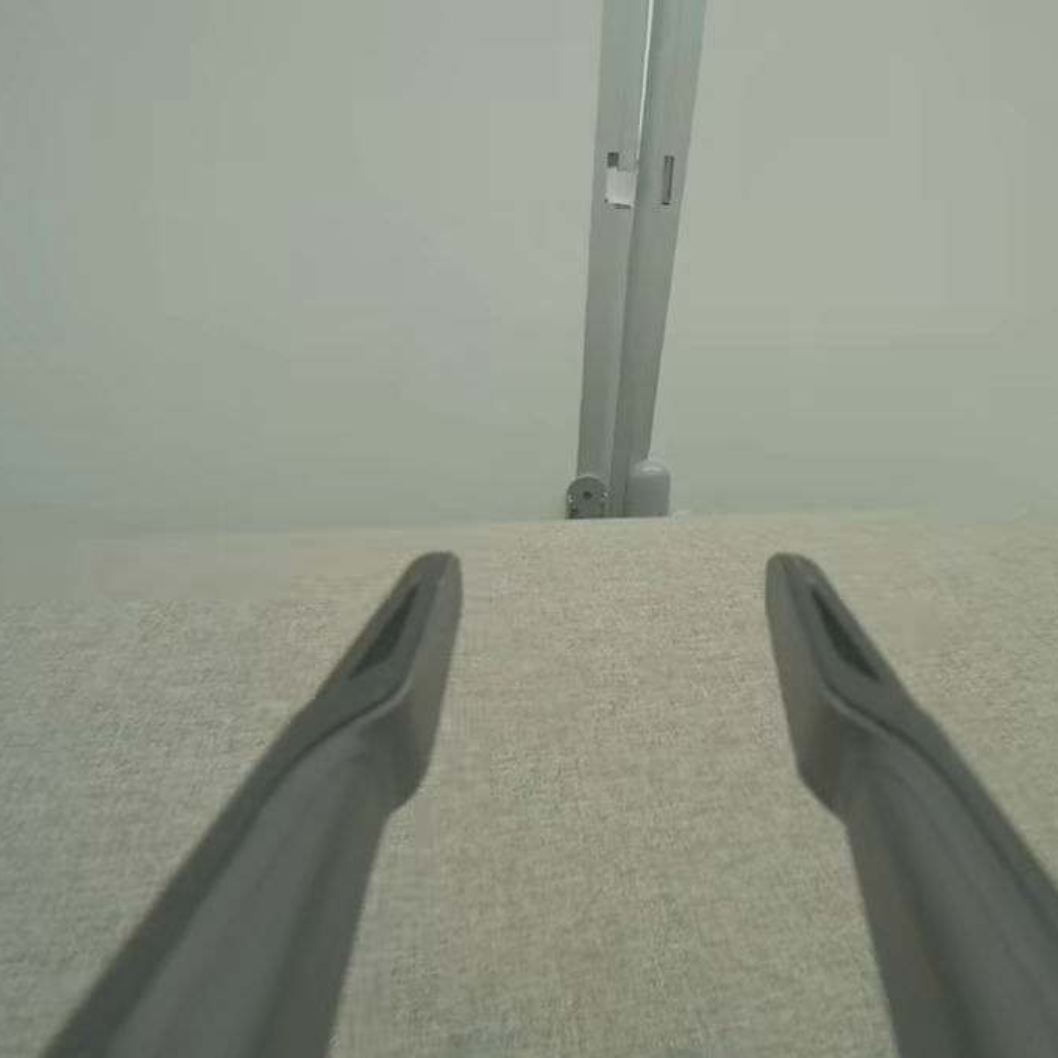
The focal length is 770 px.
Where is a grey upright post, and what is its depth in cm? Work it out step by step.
Pixel: (637, 250)
Opposite edges: (589, 256), (673, 263)
Apparent size = √((673 − 589)² + (263 − 256)²) = 84 px
Physical size ≈ 7.0 cm
Distance = focal length × physical size ÷ apparent size = 770 × 7.0 ÷ 84 = 64.2 cm
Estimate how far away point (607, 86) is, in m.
0.53
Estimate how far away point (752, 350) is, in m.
0.67
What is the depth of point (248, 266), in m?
0.54
